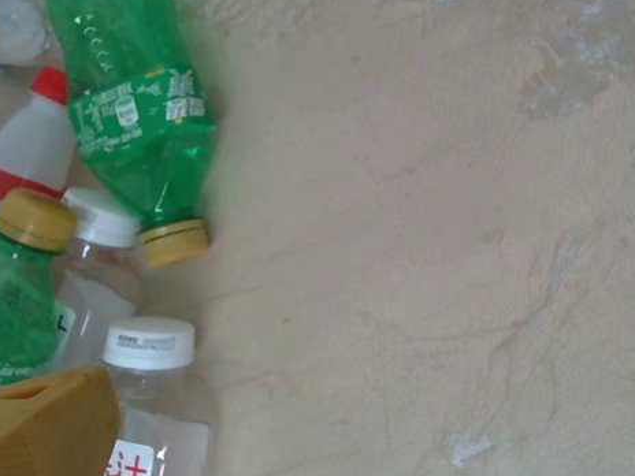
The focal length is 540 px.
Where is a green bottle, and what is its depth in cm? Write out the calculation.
Pixel: (141, 118)
Edges: (71, 119), (199, 80)
Span in the image = √((199 − 71)² + (119 − 80)²) = 134 px
True span ≈ 6.8 cm
Depth = focal length × true span / span in the image = 540 × 6.8 / 134 = 27.4 cm
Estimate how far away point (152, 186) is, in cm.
26.3
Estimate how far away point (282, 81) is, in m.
0.28
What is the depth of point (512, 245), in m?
0.24
